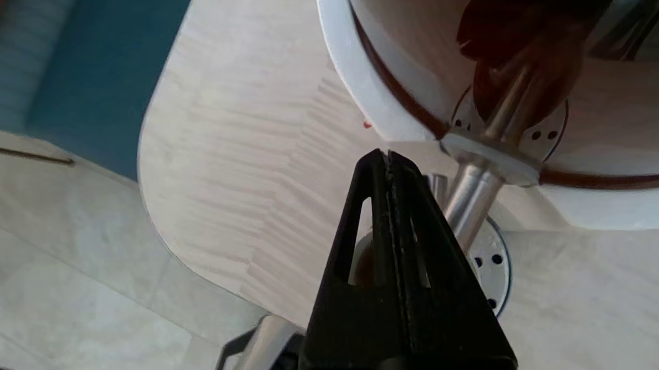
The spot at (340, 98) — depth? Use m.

0.418

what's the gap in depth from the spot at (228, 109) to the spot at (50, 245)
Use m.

1.098

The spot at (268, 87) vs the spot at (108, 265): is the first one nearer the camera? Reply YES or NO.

YES

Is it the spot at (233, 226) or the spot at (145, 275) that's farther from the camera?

spot at (145, 275)

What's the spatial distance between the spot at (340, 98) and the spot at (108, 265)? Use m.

1.366

